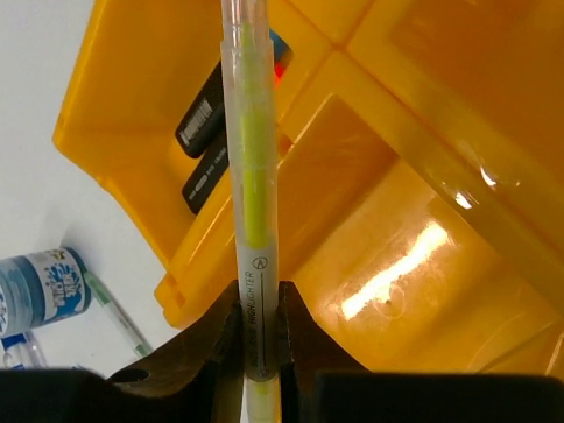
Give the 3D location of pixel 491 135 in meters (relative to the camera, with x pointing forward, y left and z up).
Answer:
(0.116, -0.053, 0.019)

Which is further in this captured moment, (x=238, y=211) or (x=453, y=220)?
(x=453, y=220)

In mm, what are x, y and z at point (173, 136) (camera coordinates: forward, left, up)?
(298, 71, 48)

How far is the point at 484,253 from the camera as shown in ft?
0.634

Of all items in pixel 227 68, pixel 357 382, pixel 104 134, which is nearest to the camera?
pixel 357 382

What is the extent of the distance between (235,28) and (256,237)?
0.044 metres

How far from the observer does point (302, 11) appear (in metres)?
0.145

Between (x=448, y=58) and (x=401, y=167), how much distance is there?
0.062 meters

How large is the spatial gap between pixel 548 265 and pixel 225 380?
83 mm

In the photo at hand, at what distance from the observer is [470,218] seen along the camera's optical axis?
0.121 meters

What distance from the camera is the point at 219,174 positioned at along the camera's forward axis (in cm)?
26.1

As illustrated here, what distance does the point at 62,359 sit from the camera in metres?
0.460

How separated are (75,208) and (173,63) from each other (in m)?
0.206

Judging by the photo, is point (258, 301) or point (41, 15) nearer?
point (258, 301)

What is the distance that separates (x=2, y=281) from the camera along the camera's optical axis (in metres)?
0.354

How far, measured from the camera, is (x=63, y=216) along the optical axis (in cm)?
41.6

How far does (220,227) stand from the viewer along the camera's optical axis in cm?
18.0

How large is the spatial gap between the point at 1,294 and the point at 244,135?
0.348 m

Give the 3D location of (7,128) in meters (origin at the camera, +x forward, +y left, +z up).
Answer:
(0.463, 0.278, 0.084)

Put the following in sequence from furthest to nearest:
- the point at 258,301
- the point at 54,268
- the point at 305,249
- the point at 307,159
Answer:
the point at 54,268, the point at 305,249, the point at 307,159, the point at 258,301

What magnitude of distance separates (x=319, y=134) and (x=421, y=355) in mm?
126

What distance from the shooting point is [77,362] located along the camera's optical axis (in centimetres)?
44.0

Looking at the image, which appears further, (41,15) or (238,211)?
(41,15)
